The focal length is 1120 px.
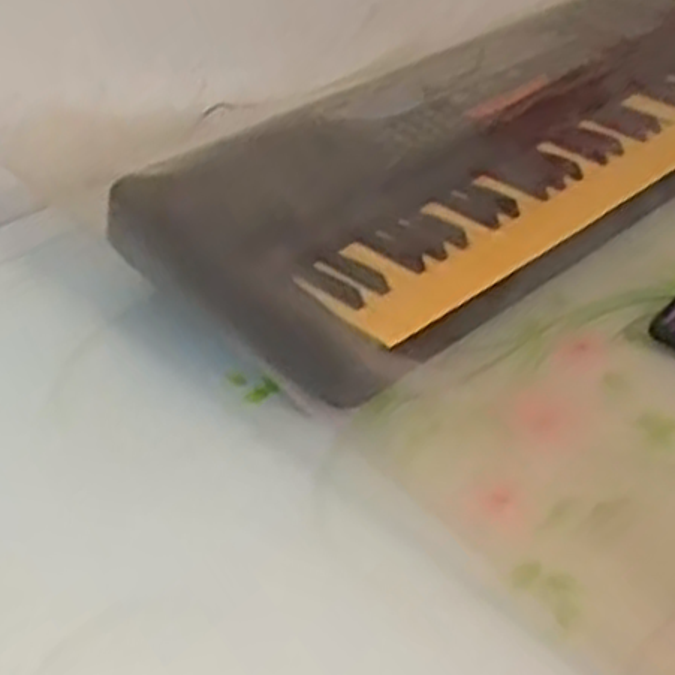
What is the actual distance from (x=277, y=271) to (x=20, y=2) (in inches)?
13.08

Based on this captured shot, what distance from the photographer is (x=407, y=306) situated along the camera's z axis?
0.76 metres

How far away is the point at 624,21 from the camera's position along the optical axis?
3.606ft

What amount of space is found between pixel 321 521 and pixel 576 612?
0.16 meters

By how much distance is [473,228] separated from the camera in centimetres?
83.0

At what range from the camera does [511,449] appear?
28.25 inches

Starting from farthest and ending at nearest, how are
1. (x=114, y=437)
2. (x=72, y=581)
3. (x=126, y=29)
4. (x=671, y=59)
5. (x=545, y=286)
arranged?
(x=671, y=59) → (x=126, y=29) → (x=545, y=286) → (x=114, y=437) → (x=72, y=581)

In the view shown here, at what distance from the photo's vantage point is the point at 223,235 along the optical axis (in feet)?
2.46

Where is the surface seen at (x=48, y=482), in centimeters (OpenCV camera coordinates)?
(-17.9, 9.0, 70.2)

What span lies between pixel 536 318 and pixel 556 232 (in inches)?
3.03

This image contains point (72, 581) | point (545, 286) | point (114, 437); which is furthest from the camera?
point (545, 286)

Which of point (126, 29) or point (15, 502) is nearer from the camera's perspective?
point (15, 502)

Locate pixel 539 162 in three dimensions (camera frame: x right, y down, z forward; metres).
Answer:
(0.165, -0.143, 0.905)

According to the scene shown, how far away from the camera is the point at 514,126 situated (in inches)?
36.35

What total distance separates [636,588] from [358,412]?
19.8cm

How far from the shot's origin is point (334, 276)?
0.77 m

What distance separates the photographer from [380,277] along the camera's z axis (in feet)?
2.56

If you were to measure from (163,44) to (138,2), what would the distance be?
43mm

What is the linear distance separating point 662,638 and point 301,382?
0.27m

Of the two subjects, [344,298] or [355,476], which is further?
[344,298]

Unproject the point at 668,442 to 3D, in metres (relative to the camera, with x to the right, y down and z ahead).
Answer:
(0.215, 0.068, 0.722)

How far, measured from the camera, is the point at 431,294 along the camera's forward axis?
2.532 feet

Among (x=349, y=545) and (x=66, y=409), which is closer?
(x=349, y=545)
